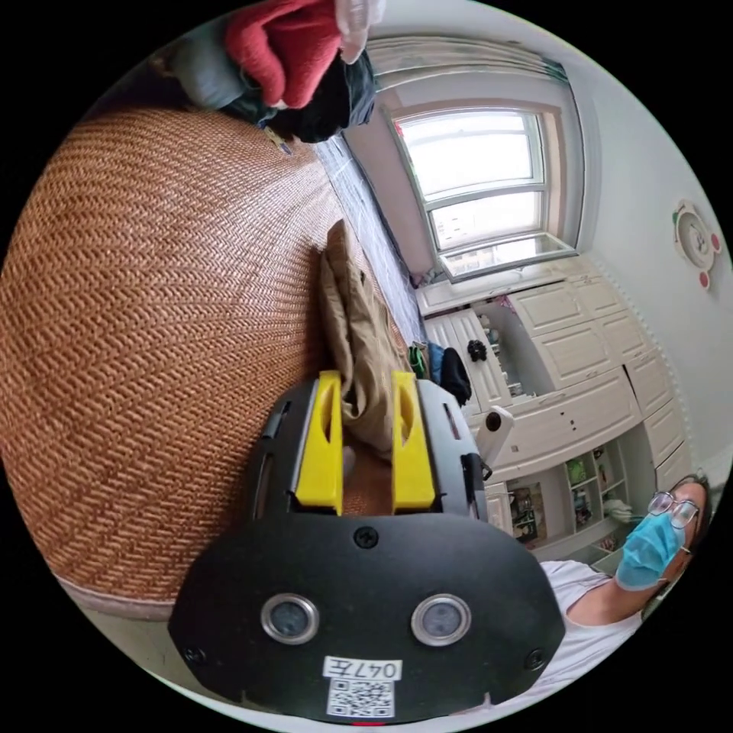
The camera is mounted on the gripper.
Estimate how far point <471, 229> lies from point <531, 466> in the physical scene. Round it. Approx. 4.5 m.
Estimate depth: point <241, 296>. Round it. Approx. 0.2 m.
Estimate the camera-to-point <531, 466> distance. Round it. Approx. 2.0 m.
